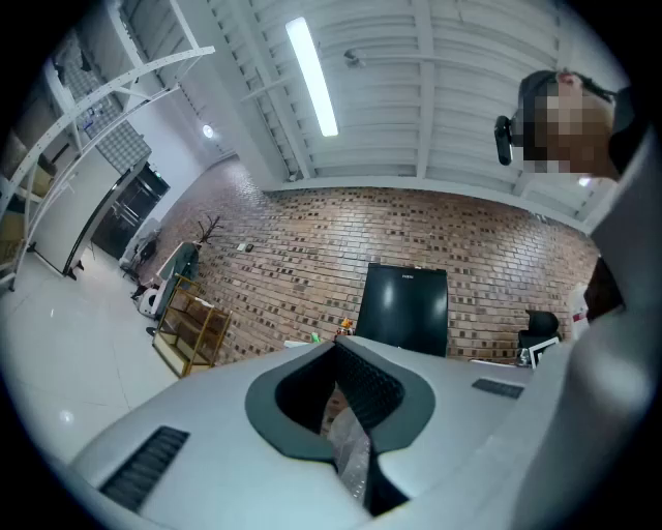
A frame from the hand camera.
* **depth of the point at x=349, y=245:** 1.4 m
* **camera depth of the monitor near x=403, y=307:** 0.7 m
* **depth order the point at x=228, y=153 vs the point at x=207, y=257 - farther:** The point at x=228, y=153
